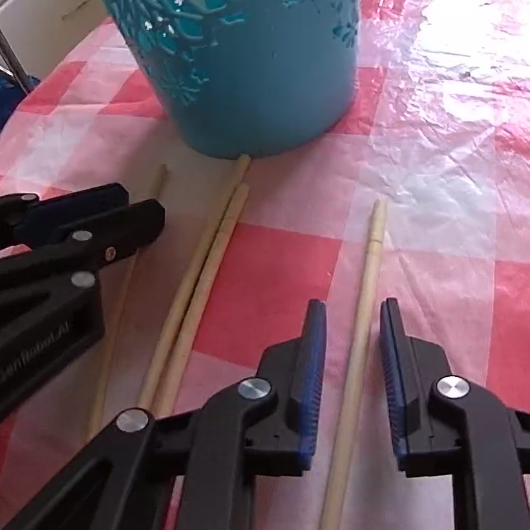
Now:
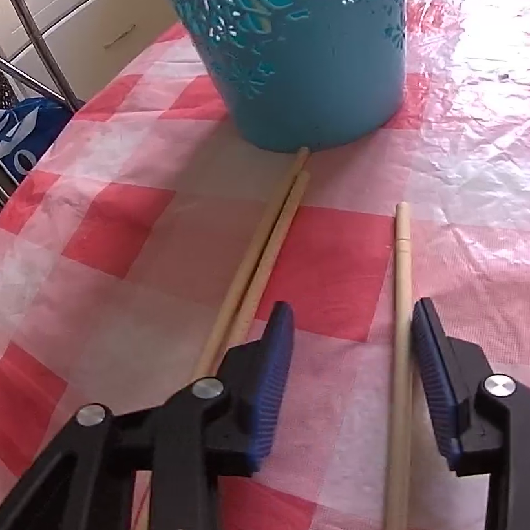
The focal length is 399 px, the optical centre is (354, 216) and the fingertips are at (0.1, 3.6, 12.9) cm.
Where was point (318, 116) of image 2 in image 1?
[258, 122]
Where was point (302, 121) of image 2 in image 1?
[241, 127]
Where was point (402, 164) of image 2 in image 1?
[348, 177]
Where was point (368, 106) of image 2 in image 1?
[314, 110]
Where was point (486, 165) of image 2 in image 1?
[439, 181]
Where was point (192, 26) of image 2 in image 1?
[121, 26]
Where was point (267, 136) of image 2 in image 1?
[205, 142]
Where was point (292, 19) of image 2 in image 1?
[226, 23]
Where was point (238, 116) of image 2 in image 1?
[177, 119]
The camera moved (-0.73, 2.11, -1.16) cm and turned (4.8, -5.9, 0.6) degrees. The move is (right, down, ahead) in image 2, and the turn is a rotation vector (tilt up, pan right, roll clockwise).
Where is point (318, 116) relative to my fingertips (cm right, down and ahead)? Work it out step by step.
In image 1: (258, 122)
Lens distortion: small
Corrected for the turn = (258, 122) rotated by (-4.8, 5.9, -0.6) degrees = (301, 159)
Disparity in y = 159 - 116 = 43 px
Pixels from centre = 159 - 216 = -57 px
Depth = (focal length * move down - pixels from centre * move ahead) / disparity = (399 * 2.11 - (-57) * (-1.16)) / 43 = (841.89 - 66.12) / 43 = 775.77 / 43 = 18.0 cm
Right of the camera = (x - centre x) * depth / focal length = (318 - 354) * 18.0 / 399 = -1.6 cm
Down from the camera = (y - centre y) * depth / focal length = (116 - 216) * 18.0 / 399 = -4.5 cm
From the fingertips = (right, down, depth) - fingertips = (-1.6, -4.5, 18.0) - (0.1, 3.6, 12.9) = (-1.7, -8.1, 5.1) cm
Between the fingers? no
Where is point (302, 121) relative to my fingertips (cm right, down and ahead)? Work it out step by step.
In image 1: (241, 127)
Lens distortion: small
Corrected for the turn = (241, 127) rotated by (-4.8, 5.9, -0.6) degrees = (285, 164)
Disparity in y = 164 - 121 = 43 px
Pixels from centre = 164 - 216 = -52 px
Depth = (focal length * move down - pixels from centre * move ahead) / disparity = (399 * 2.11 - (-52) * (-1.16)) / 43 = (841.89 - 60.32) / 43 = 781.57 / 43 = 18.2 cm
Right of the camera = (x - centre x) * depth / focal length = (302 - 354) * 18.2 / 399 = -2.4 cm
Down from the camera = (y - centre y) * depth / focal length = (121 - 216) * 18.2 / 399 = -4.3 cm
From the fingertips = (right, down, depth) - fingertips = (-2.4, -4.3, 18.2) - (0.1, 3.6, 12.9) = (-2.5, -7.9, 5.3) cm
Between the fingers? no
